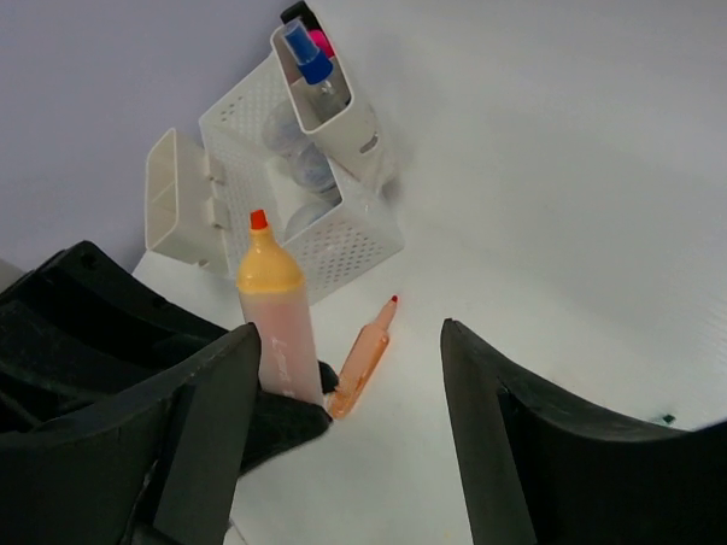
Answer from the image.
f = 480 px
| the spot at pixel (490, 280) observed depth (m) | 0.377 |
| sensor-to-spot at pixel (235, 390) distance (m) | 0.125 |
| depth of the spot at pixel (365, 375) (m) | 0.405 |
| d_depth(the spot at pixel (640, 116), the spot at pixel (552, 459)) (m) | 0.287 |
